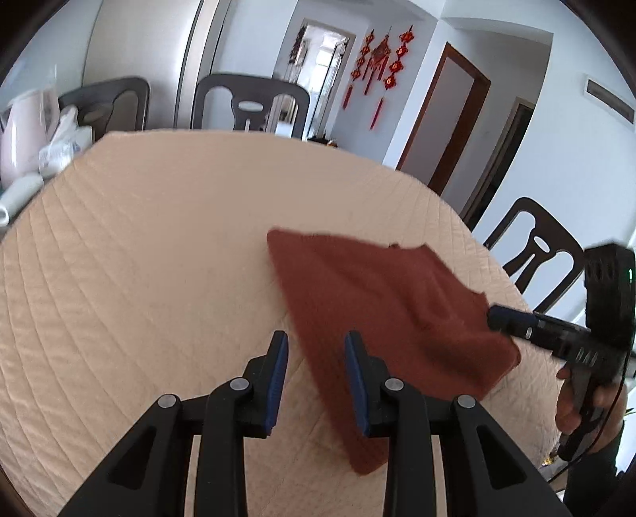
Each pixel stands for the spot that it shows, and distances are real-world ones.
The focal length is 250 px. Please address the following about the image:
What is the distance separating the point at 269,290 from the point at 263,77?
2.594 feet

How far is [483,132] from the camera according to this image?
6.935 ft

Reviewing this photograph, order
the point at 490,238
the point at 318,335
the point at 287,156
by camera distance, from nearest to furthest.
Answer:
the point at 318,335 → the point at 287,156 → the point at 490,238

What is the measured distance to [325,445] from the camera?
0.122 meters

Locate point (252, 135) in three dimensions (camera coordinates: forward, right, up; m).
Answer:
(0.545, -0.159, 0.355)

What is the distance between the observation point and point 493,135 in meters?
2.026

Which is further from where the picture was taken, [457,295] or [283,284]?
[457,295]

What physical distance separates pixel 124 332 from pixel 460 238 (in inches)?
21.29

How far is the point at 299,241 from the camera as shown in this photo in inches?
9.20

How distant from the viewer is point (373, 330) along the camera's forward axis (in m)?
0.172

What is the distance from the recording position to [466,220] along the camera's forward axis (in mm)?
2808

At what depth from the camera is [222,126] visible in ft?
4.541

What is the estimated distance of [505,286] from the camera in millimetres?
356

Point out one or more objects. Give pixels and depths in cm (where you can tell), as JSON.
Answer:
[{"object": "door", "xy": [445, 119], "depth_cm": 232.9}, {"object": "round beige quilted table", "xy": [159, 247], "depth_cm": 20.0}, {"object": "rust-brown knitted garment", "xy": [382, 302], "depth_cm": 19.5}, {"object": "pink kettle", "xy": [20, 131]}]

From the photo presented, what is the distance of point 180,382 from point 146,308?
0.066m

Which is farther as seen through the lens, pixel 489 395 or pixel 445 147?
pixel 445 147

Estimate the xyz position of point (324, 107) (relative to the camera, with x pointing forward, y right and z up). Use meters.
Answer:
(3.205, 0.161, 2.600)

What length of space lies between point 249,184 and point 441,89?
3.123 m
